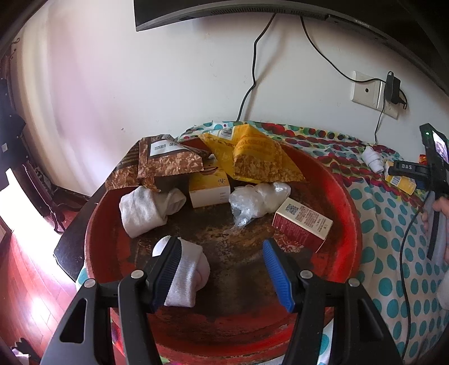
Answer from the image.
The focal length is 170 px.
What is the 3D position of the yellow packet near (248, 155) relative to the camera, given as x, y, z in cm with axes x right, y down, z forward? (2.7, -3.8, 16.5)
